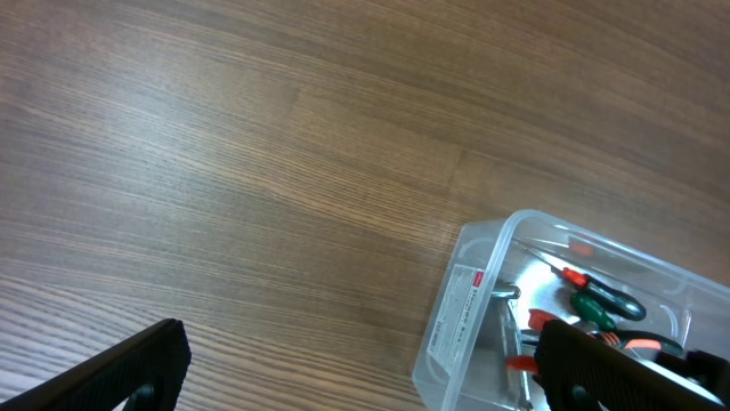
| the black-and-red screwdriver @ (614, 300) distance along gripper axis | 0.213 m |
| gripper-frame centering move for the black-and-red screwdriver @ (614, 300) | 0.244 m to the right, 0.168 m down |
